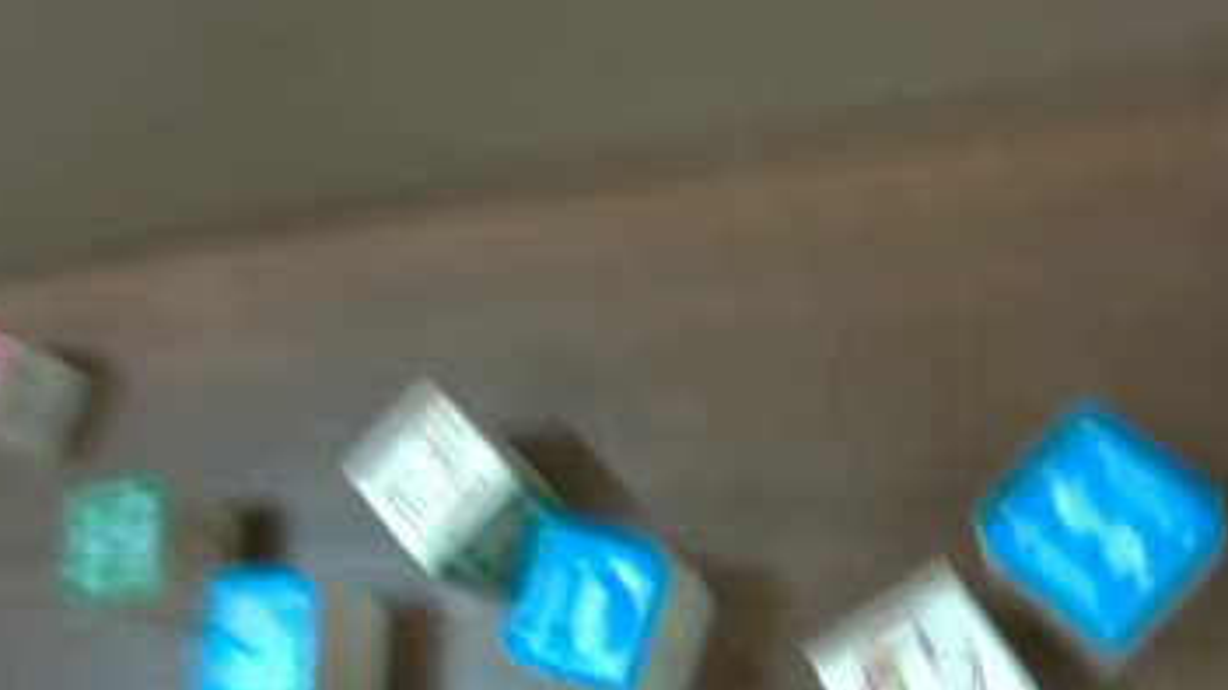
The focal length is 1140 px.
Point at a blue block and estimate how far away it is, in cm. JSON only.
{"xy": [589, 593], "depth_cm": 22.8}
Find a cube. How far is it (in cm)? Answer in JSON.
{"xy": [925, 677], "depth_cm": 19.9}
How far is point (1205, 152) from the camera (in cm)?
23.8
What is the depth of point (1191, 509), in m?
0.19
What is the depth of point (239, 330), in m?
0.33
